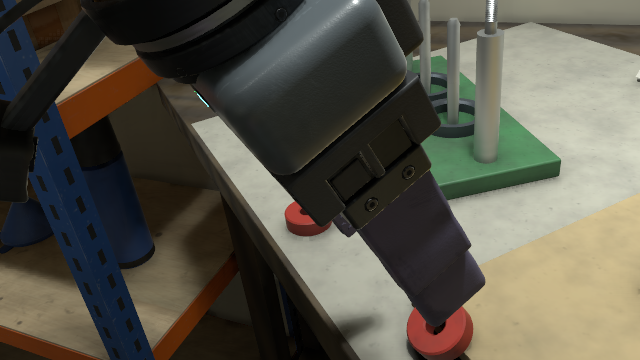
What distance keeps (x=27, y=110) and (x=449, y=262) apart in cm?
14.6

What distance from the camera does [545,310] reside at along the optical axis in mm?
322

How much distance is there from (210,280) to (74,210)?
317 mm

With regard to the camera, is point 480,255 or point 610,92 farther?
point 610,92

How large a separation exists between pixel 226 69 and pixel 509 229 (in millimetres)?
293

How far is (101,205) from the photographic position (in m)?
0.895

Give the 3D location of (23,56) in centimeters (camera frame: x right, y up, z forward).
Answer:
(-28.6, 11.9, 56.5)

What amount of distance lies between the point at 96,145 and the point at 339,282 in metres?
0.595

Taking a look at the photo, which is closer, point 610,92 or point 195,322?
point 610,92

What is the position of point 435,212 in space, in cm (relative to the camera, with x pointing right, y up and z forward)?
(3.8, -1.1, 19.3)

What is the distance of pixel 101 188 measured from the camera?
0.879 meters

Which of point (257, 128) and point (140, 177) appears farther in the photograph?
point (140, 177)

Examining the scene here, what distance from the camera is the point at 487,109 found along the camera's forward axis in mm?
416

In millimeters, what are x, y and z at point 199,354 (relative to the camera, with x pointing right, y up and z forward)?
(-265, -384, 1286)

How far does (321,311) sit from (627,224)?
20.4 centimetres

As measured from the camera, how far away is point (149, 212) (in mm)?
1103

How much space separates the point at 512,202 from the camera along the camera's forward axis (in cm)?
42.2

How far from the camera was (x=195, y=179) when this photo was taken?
116.1cm

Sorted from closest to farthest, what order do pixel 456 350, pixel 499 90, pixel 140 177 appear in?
pixel 456 350, pixel 499 90, pixel 140 177

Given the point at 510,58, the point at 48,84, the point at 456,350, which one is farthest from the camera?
the point at 510,58

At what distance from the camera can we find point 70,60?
0.168m

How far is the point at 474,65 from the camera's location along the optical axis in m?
0.640

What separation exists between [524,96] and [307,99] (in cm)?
46.3
